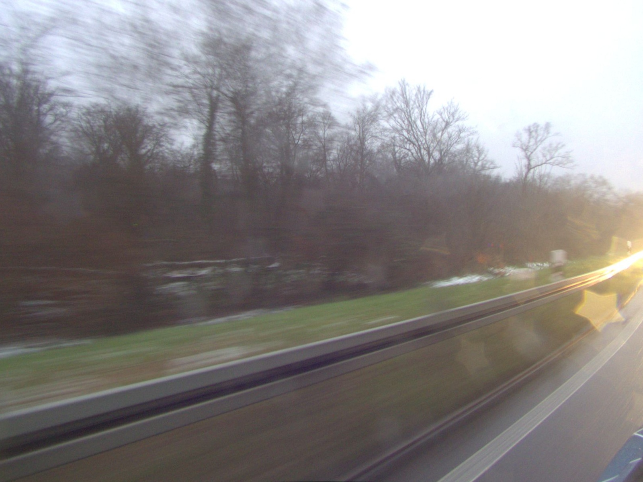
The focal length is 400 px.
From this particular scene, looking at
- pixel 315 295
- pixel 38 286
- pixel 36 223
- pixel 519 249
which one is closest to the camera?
pixel 38 286

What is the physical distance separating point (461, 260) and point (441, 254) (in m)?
1.38

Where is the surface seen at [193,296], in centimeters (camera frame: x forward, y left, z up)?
(959, 304, -128)

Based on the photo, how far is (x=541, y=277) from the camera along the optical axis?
37.9ft

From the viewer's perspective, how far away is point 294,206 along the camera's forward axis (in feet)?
53.8

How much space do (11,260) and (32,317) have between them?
1.26 meters

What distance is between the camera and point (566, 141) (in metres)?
55.6

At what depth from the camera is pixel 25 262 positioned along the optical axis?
9.03 metres

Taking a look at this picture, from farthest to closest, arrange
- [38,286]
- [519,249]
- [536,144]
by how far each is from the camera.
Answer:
[536,144] → [519,249] → [38,286]

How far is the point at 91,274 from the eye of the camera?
8.04 metres

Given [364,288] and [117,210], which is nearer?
[117,210]

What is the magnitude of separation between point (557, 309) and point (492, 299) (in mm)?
1098

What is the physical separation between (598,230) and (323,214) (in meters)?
48.4

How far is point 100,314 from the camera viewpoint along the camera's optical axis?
8696 millimetres

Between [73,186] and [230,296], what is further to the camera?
[230,296]

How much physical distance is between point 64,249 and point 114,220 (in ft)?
8.49

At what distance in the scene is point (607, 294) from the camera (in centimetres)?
924

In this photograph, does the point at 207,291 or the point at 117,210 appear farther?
the point at 207,291

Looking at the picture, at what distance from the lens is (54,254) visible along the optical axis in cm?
775

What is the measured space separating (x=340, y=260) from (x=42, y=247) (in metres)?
6.93

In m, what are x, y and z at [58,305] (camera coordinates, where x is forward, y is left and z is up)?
(7.42, 4.84, -1.13)

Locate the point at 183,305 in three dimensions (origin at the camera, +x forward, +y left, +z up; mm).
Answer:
(9490, 3262, -1456)

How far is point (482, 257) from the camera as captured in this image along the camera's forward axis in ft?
69.7
